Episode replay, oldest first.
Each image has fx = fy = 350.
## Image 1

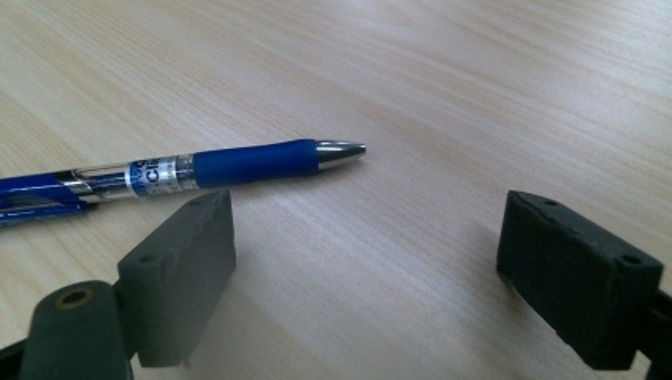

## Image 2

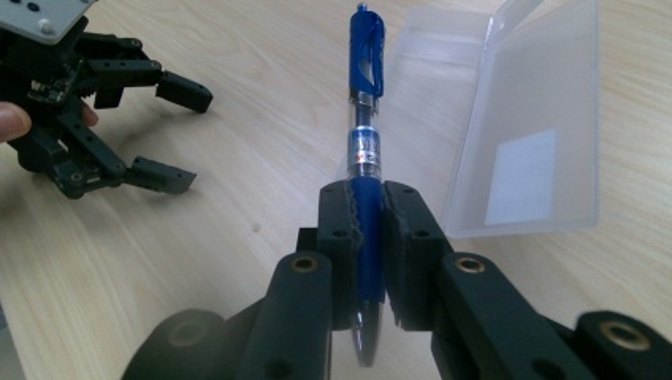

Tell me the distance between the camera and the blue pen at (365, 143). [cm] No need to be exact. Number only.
11
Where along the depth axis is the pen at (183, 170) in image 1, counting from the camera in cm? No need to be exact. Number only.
11
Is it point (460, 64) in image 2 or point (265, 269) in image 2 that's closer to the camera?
point (265, 269) in image 2
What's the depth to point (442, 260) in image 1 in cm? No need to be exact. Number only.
10
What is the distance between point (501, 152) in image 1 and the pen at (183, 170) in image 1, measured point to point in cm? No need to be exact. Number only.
11
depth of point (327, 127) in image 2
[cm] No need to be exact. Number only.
27
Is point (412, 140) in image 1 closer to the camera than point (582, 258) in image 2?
Yes.
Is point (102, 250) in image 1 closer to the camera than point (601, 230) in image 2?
Yes.
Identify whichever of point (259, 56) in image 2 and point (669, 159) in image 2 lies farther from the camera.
point (259, 56) in image 2
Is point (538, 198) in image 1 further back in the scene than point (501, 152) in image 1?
No.
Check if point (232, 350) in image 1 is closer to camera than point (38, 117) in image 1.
Yes.
